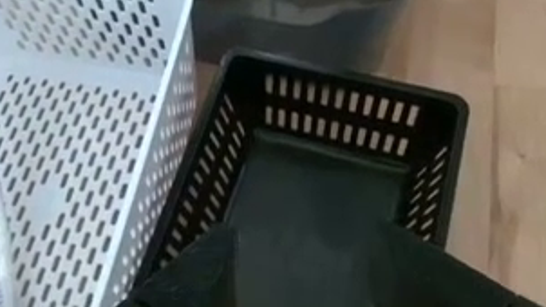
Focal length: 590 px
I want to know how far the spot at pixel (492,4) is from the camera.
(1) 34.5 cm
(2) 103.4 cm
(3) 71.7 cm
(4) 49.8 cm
(1)
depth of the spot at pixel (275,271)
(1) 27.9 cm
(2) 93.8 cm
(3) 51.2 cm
(1)
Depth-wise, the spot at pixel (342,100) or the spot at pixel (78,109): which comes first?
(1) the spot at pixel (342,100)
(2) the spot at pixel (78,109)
(1)
